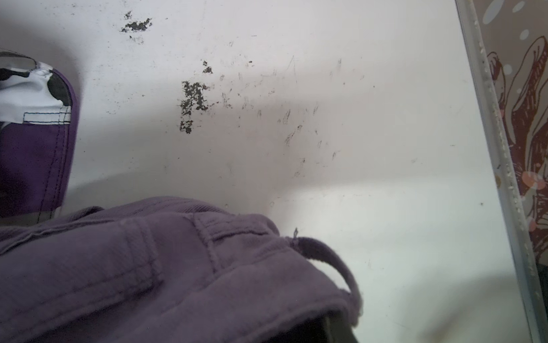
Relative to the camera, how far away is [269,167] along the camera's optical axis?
205mm

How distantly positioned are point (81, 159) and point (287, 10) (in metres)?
0.235

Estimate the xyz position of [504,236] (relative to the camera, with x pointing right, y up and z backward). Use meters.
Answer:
(0.215, -0.056, -0.208)

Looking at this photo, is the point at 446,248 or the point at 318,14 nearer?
the point at 446,248

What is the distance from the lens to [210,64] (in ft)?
0.702

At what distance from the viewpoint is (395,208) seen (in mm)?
206

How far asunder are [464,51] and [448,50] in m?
0.018

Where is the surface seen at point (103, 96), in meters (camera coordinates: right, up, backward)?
(-0.157, 0.065, -0.206)

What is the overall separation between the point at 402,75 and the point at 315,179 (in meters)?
0.135

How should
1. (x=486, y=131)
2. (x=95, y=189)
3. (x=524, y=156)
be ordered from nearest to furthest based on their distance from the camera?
(x=95, y=189) < (x=486, y=131) < (x=524, y=156)

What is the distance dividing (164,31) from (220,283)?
0.764ft

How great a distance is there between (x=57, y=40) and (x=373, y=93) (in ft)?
1.006

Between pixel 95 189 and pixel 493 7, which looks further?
pixel 493 7

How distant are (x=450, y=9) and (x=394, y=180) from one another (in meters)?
0.189

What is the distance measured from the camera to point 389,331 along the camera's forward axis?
0.194 m

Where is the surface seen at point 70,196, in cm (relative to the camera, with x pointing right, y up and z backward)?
(-17.5, -2.0, -19.5)

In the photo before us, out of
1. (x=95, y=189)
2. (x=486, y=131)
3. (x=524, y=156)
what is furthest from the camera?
(x=524, y=156)

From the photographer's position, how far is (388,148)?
0.213m

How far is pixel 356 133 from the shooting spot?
0.213 m

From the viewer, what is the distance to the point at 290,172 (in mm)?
206

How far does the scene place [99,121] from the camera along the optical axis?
20.3cm

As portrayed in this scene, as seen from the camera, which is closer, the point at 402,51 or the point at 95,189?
the point at 95,189

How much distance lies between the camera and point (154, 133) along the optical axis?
204 millimetres
